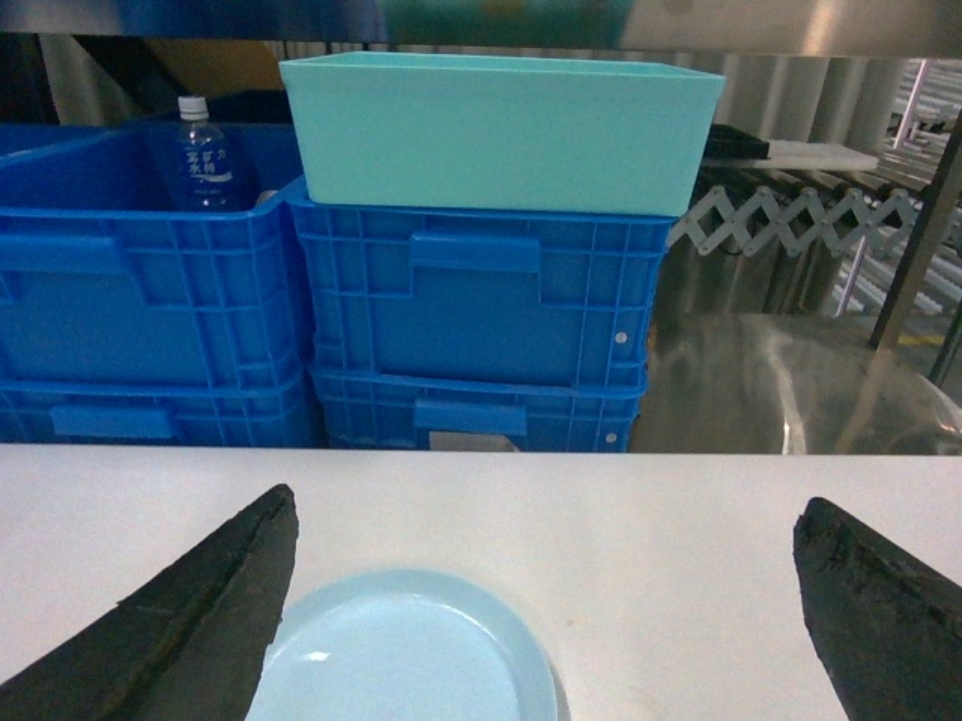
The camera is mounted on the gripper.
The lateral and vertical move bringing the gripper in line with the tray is 6.5 centimetres left and 25.7 centimetres down.
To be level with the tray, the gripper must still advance 15.4 centimetres.
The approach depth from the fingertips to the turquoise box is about 39.6 centimetres.
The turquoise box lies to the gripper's left.
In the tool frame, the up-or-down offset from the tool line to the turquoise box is 0.7 centimetres up.
